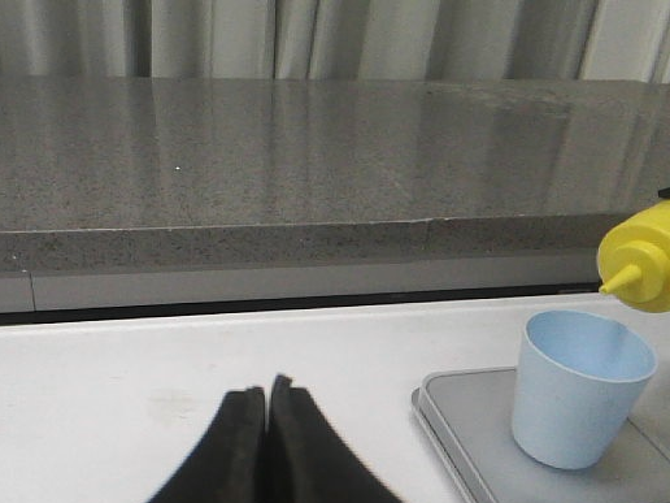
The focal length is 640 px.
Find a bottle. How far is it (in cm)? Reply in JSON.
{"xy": [638, 256], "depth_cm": 38.8}
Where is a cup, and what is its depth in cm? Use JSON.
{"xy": [586, 402], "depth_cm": 38.0}
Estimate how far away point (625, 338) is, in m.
0.403
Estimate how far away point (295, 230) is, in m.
0.592
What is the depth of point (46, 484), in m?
0.435
